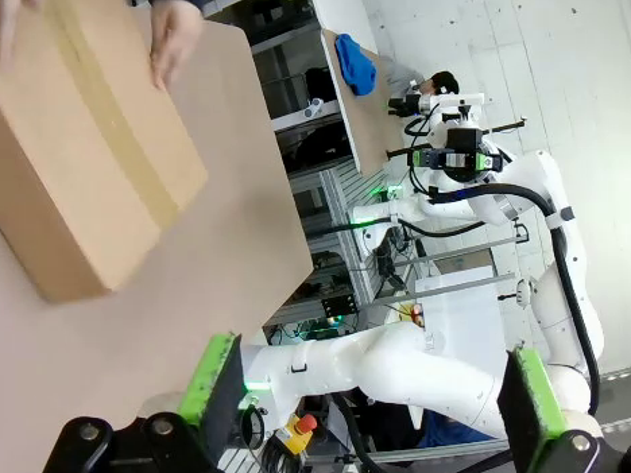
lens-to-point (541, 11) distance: 13.0 feet
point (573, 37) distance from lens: 13.0 feet
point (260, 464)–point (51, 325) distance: 1.3 feet
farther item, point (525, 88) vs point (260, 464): Point (525, 88)
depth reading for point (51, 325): 1.6 feet
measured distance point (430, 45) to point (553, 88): 4.1 feet
